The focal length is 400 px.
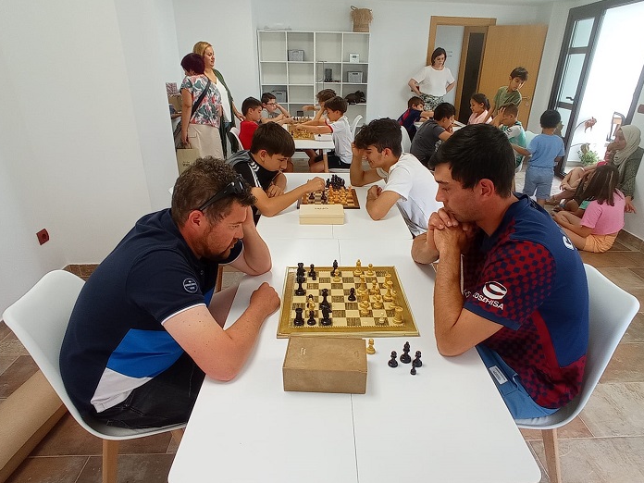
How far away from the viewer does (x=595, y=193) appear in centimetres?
329

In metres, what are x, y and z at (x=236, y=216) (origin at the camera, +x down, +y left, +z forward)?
(-0.07, 0.26, 1.22)

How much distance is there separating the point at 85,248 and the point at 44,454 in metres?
1.59

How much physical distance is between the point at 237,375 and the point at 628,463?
180 centimetres

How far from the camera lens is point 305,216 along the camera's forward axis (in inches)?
80.7

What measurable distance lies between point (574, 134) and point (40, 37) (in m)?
6.37

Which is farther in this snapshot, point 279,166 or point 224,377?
point 279,166

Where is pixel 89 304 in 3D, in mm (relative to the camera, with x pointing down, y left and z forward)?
(182, 668, 1165)

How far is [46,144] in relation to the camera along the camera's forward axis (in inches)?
106

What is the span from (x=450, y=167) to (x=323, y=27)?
634 cm

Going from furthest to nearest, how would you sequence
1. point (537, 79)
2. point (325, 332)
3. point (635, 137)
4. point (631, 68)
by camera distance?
point (537, 79)
point (631, 68)
point (635, 137)
point (325, 332)

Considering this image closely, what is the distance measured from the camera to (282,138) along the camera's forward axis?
2.39 m

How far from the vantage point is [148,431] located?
4.34 feet

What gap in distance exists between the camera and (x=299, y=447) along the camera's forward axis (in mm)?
887

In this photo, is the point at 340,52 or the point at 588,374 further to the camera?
the point at 340,52

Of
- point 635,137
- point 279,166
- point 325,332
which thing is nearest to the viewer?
point 325,332

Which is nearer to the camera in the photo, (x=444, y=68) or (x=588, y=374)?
(x=588, y=374)

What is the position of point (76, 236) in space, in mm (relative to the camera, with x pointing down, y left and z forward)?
(-37, 1773, 2932)

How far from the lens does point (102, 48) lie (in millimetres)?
2527

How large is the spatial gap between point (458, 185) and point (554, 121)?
3614 millimetres

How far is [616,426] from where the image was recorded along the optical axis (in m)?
1.87

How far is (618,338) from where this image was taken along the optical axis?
1169mm

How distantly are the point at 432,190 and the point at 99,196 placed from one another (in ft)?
7.49
